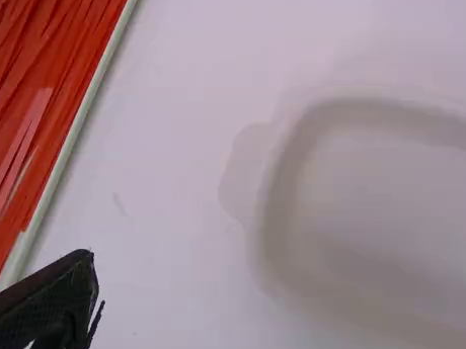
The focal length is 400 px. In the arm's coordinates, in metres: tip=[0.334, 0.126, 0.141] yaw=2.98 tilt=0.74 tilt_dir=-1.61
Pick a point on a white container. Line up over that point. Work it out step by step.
White container: pixel (416, 221)
Spot straight below the gripper: (319, 251)
Error right in the picture ~ 0.064 m
Error up in the picture ~ 0.018 m
Picture right, in the arm's axes = (cos(yaw), sin(yaw)) = (cos(2.98), sin(2.98)) = (-0.987, 0.161)
Picture up, in the arm's axes = (-sin(yaw), cos(yaw)) = (-0.161, -0.987)
Move = error right * picture right + error up * picture up = 0.064 * (-0.987, 0.161) + 0.018 * (-0.161, -0.987) = (-0.066, -0.007) m
New position = tip + move = (0.334, 0.126) + (-0.066, -0.007) = (0.268, 0.119) m
Length of the move = sqrt((-0.066)**2 + (-0.007)**2) = 0.066 m
Lined up to begin with (within 0.02 m)? 0.066 >= 0.02, so no
